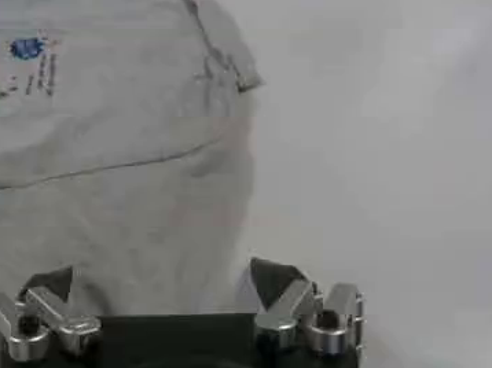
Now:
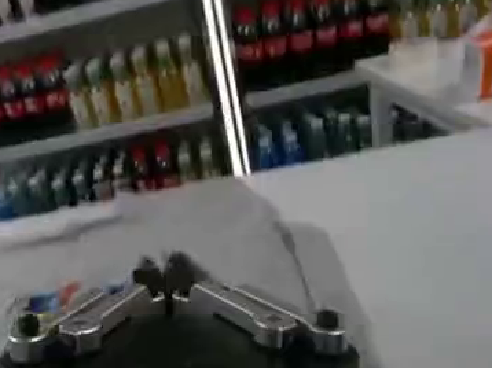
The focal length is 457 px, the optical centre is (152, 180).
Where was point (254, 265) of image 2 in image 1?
[118, 59]
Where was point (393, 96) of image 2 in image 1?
out of view
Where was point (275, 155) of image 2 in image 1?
hidden
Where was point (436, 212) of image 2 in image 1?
[298, 24]
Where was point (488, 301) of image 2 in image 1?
[323, 89]
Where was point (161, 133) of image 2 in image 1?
out of view
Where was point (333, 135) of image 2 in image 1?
out of view
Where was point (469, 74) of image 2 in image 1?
out of view
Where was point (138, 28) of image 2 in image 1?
out of view
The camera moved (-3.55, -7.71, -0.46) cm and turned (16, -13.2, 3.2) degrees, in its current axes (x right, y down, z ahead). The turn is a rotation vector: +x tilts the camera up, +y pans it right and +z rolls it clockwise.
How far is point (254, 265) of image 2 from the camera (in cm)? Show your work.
Match in image 1: (118, 59)
Lens distortion: small
With the camera's turn undone = (118, 59) rotated by (-16, 13.2, -3.2) degrees = (221, 188)
Parallax in y = 188 - 265 = -77 px
Pixels from centre = 188 - 180 = 8 px
Depth = (focal length * move down - pixels from centre * move ahead) / parallax = (457 * (-7.71) - 8 * (-0.46)) / (-77) = (-3523.47 - (-3.68)) / (-77) = -3519.79 / (-77) = 45.7 cm
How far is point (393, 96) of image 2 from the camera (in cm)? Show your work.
Match in image 1: out of view, so can't triangulate
Depth ~ 99.8 cm
